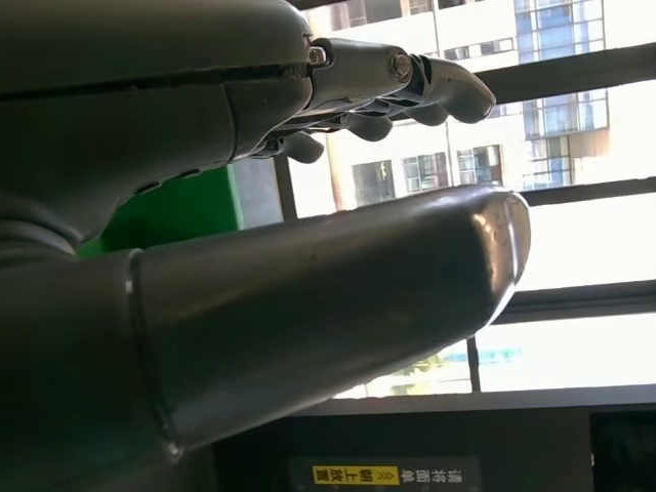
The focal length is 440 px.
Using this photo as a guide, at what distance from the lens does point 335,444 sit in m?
0.483

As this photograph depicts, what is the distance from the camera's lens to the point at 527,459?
0.417m

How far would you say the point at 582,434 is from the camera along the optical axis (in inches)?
15.61

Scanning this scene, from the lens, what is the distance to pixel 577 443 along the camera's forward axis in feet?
1.309

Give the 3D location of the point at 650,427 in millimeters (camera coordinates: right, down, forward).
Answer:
(297, 168, 376)

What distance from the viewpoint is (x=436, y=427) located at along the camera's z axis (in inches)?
17.45

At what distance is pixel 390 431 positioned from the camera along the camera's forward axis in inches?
18.12

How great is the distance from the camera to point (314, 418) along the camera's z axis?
1.600 ft

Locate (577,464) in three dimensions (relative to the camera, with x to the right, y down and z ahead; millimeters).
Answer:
(241, 212, 401)

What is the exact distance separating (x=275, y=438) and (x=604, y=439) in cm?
34.3

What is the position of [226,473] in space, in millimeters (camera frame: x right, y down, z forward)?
(-121, 272, 536)

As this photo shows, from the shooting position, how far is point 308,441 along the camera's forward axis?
494 mm

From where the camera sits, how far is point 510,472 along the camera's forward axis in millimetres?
425
